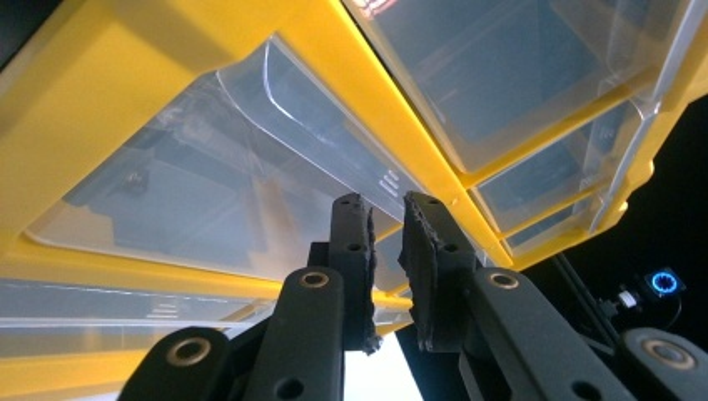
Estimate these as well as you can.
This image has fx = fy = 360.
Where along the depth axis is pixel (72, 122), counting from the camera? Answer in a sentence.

The camera is 6.5 centimetres from pixel (72, 122).

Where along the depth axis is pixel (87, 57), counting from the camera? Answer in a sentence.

The camera is 5.7 centimetres from pixel (87, 57).

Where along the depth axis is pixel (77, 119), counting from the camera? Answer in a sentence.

The camera is 6.5 centimetres from pixel (77, 119).

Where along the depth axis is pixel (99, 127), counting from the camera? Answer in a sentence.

The camera is 6.8 centimetres from pixel (99, 127).

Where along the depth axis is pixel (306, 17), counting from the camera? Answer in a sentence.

The camera is 7.1 centimetres from pixel (306, 17).

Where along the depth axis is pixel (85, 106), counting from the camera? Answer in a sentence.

The camera is 6.3 centimetres from pixel (85, 106).

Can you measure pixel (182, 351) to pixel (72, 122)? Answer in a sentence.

I get 4.6 centimetres.

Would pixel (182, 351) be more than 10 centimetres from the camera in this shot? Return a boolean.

false

